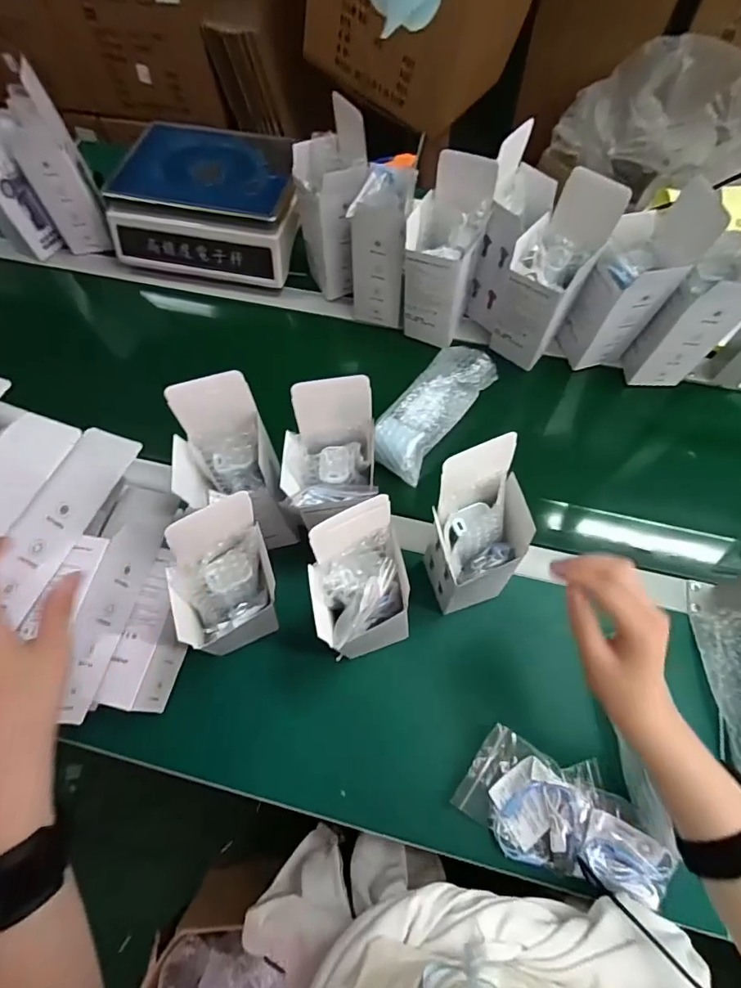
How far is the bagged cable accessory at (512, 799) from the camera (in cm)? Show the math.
Opposite edges: (459, 784), (580, 873)
Physical size: about 14.8 cm
Size in the image = sqrt((580 - 459)^2 + (873 - 784)^2) = 150 px
Focal length: about 480 px
Depth = focal length * physical size / size in the image = 480 * 14.8 / 150 = 47.4 cm
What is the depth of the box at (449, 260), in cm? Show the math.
Opposite edges: (466, 152), (415, 339)
Physical size: about 25.8 cm
Size in the image = sqrt((466 - 415)^2 + (339 - 152)^2) = 194 px
Depth = focal length * physical size / size in the image = 480 * 25.8 / 194 = 63.8 cm
